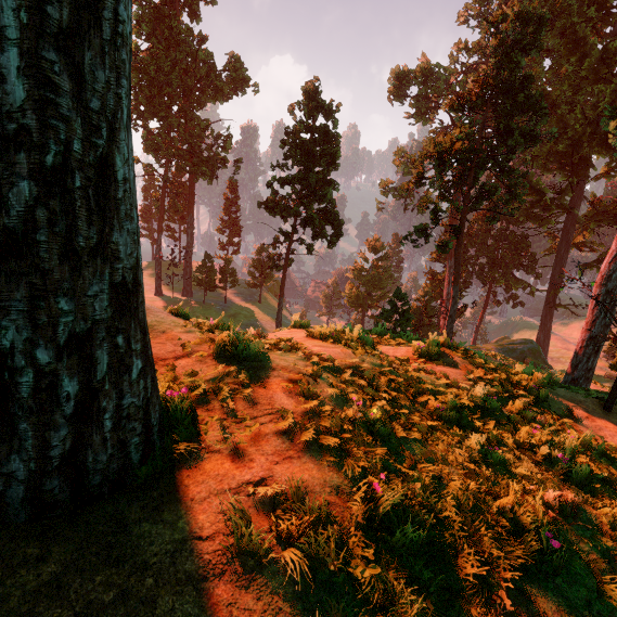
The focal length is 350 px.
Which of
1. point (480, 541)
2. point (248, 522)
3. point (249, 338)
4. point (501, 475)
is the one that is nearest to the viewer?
point (248, 522)

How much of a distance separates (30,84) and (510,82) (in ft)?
95.1

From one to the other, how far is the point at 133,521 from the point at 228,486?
0.70 meters

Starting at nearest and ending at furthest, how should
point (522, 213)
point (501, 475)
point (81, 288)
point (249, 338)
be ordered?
point (81, 288) → point (501, 475) → point (249, 338) → point (522, 213)

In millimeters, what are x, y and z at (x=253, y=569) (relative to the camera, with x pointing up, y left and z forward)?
(-1717, 368, 2256)

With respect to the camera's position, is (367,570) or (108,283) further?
(367,570)

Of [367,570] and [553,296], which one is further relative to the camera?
[553,296]

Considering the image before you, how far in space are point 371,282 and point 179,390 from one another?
47.7 m

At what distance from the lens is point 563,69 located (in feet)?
125

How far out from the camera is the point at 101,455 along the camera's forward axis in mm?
2395

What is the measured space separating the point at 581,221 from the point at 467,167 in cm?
3208

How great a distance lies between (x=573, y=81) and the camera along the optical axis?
40854 millimetres

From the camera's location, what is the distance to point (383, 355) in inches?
293

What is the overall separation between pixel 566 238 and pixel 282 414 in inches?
2201

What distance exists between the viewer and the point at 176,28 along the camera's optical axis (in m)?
34.7

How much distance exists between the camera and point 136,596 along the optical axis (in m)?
1.97

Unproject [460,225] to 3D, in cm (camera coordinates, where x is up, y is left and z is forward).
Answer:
(601, -1090, 2551)

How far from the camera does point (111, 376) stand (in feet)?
7.82

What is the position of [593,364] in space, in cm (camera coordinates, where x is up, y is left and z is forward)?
(-261, -1308, 1643)

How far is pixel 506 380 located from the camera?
8.04m

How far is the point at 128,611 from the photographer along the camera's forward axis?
1.90 metres

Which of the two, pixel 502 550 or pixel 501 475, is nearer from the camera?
pixel 502 550

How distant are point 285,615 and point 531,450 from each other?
4650mm
